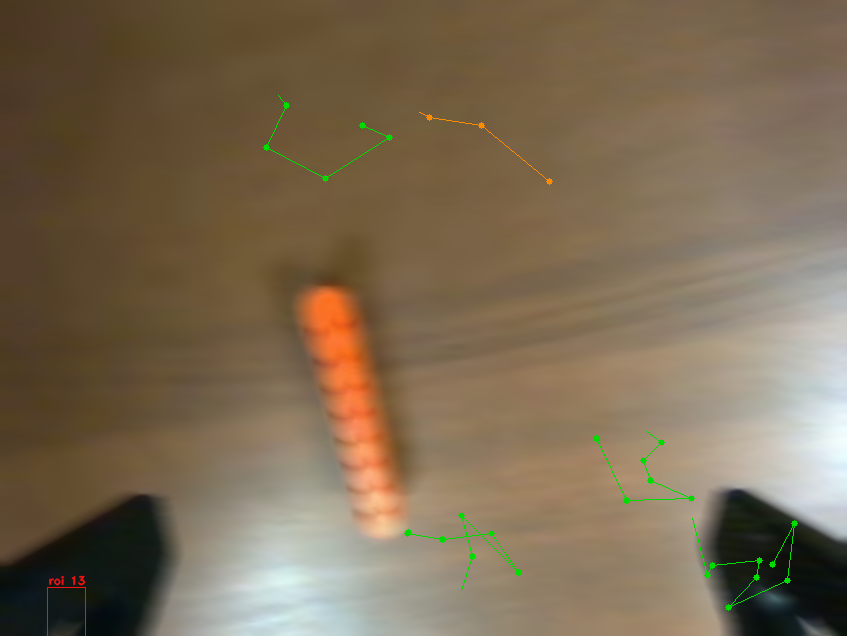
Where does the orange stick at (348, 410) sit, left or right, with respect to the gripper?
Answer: left
